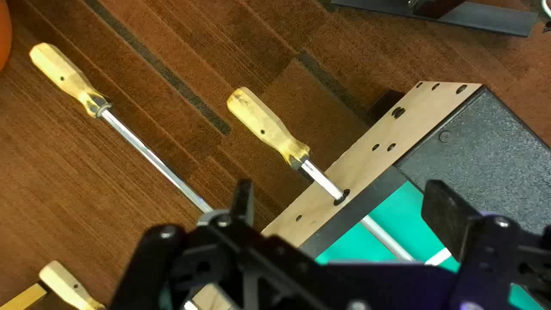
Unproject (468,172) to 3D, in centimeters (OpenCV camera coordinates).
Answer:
(20.6, 1.8, 34.2)

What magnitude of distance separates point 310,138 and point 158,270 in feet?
4.182

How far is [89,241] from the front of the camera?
5.361 feet

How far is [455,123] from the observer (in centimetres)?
33.2

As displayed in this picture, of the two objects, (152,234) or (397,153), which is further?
(397,153)

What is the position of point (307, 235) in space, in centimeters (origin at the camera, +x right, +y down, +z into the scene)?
(3.8, 10.3, 40.7)

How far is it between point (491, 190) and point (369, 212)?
0.432 ft

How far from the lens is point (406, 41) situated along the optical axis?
1217 millimetres

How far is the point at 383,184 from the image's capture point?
0.366 metres

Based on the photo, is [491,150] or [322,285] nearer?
[322,285]

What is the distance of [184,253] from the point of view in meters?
0.107

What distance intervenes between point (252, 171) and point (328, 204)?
98.7 cm

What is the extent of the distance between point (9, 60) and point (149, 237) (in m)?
1.904

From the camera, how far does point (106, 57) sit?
56.36 inches

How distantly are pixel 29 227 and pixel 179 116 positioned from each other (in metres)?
1.068

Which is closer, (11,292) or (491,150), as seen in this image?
(491,150)

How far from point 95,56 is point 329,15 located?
1.057m

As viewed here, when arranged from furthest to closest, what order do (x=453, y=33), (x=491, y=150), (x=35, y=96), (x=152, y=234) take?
1. (x=35, y=96)
2. (x=453, y=33)
3. (x=491, y=150)
4. (x=152, y=234)

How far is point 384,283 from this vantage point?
0.290 ft

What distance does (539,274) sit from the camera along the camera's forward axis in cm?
11.3

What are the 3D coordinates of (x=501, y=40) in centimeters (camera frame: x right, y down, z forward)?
(82.8, -42.9, 117.3)

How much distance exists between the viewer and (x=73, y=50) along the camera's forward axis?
1.449 m

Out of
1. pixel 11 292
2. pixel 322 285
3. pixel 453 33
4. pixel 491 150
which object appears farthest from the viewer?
pixel 11 292
